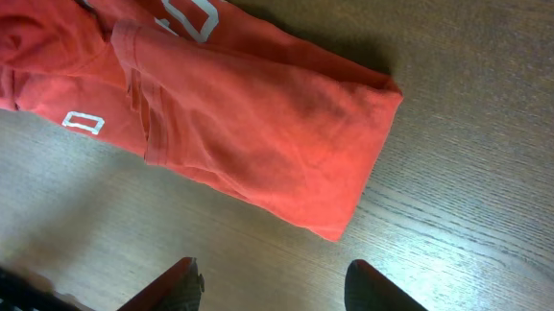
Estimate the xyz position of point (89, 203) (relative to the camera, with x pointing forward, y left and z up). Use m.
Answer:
(0.350, 0.214, -0.056)

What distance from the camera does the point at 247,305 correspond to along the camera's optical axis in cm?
33.9

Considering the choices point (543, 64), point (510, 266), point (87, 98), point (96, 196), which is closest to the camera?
point (543, 64)

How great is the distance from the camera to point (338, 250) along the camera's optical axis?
0.28m

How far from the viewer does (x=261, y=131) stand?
218 mm

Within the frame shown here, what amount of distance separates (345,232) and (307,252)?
0.04m

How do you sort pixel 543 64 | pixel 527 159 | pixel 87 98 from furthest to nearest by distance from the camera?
pixel 87 98
pixel 527 159
pixel 543 64

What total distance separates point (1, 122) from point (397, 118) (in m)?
0.41

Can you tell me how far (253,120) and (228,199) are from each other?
109 mm

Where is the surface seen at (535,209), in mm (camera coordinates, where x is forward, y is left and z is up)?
(228, -189, -40)

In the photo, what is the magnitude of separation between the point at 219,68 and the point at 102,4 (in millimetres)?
121

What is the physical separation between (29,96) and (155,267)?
21.9 cm

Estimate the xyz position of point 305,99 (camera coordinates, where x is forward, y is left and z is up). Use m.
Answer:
(0.203, -0.019, 0.036)

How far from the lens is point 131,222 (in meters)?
0.34

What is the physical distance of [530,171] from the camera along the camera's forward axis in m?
0.22

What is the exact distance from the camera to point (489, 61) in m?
0.20

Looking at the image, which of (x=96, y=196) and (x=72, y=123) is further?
(x=96, y=196)

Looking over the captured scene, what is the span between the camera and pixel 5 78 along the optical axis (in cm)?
27.9

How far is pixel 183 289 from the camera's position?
8.0 centimetres

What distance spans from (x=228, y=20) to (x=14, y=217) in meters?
0.39

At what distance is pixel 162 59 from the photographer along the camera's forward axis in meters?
0.20

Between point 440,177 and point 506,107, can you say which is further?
point 440,177

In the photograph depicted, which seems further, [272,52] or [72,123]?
[72,123]
